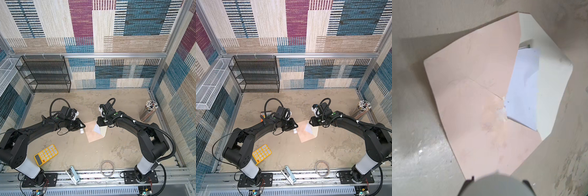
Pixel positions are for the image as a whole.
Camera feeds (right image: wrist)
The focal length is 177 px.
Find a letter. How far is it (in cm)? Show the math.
Pixel: (522, 89)
Endpoints: (520, 123), (523, 48)
Span in pixels = √((523 − 520)² + (123 − 48)²) = 75 px
Actual span ≈ 8.1 cm
Depth = focal length × actual span ÷ span in pixels = 177 × 8.1 ÷ 75 = 19.1 cm
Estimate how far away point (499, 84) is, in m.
0.176
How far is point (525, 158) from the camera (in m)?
0.233
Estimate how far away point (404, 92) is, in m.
0.123
